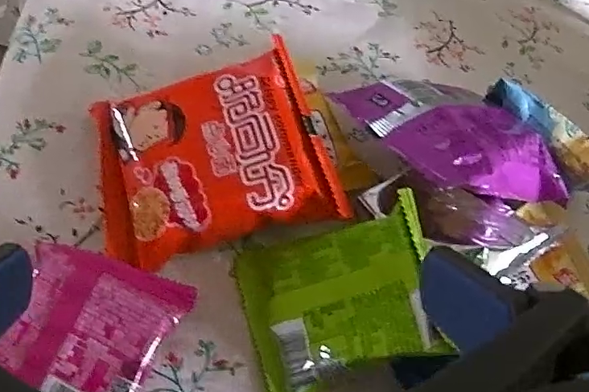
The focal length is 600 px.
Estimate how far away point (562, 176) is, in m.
0.27
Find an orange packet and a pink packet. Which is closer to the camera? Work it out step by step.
Orange packet: pixel (219, 160), depth: about 25.2 cm
Pink packet: pixel (94, 324), depth: about 21.9 cm
Depths: 21.9 < 25.2
Closer: pink packet
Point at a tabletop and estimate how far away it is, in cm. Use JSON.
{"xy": [235, 3], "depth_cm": 38.0}
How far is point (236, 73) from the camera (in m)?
0.28
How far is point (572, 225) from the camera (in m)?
0.30
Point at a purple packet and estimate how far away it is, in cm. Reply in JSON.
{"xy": [464, 152], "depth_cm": 23.3}
